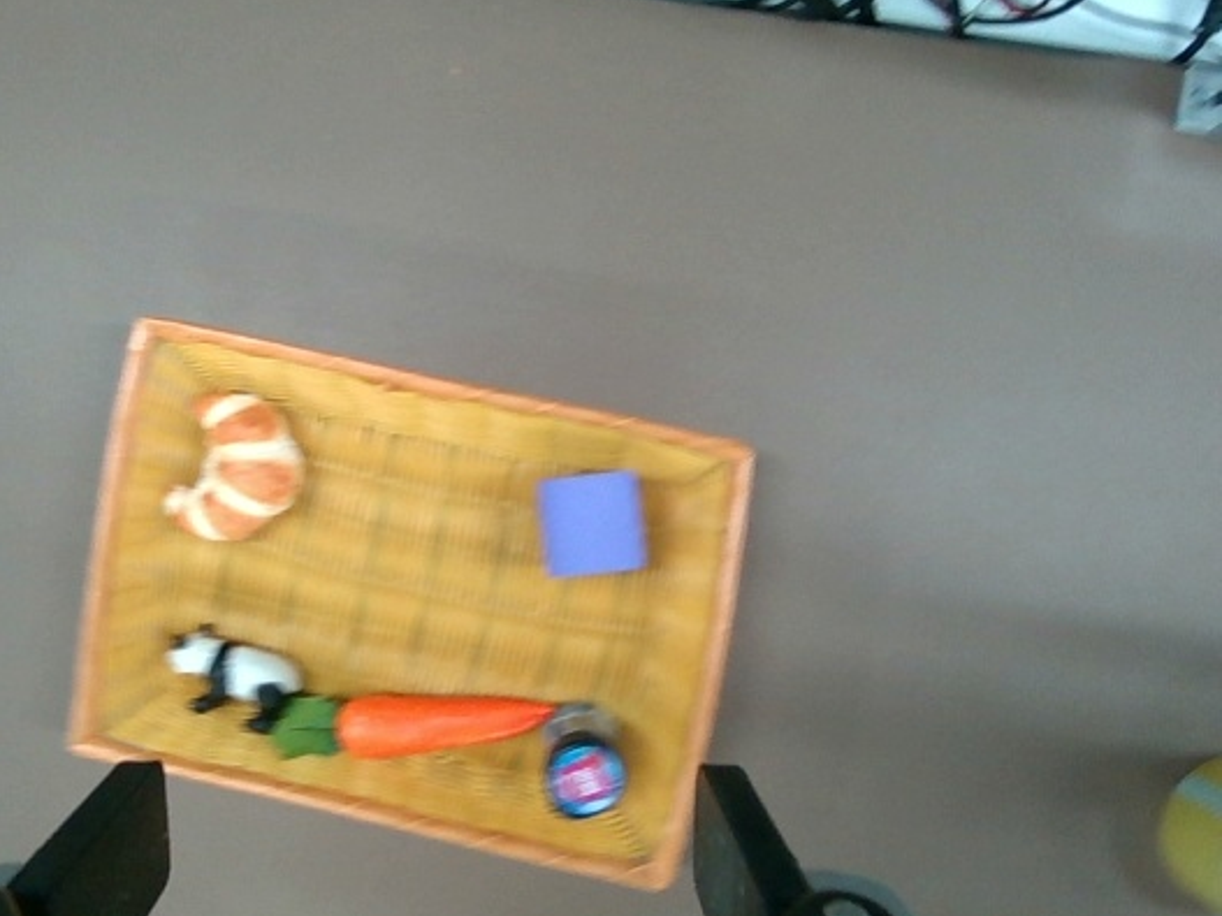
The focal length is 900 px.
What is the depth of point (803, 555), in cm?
61.3
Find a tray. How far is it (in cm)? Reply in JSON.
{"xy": [112, 536], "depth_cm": 57.2}
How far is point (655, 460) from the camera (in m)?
0.576
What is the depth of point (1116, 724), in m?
0.608
